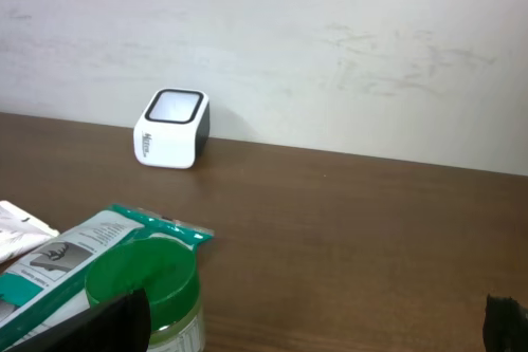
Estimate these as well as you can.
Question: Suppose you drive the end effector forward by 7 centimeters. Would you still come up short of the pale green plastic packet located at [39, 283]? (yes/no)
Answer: yes

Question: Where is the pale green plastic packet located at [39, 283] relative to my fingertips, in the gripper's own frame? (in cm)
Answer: left 22.2 / down 11.6 / forward 14.9

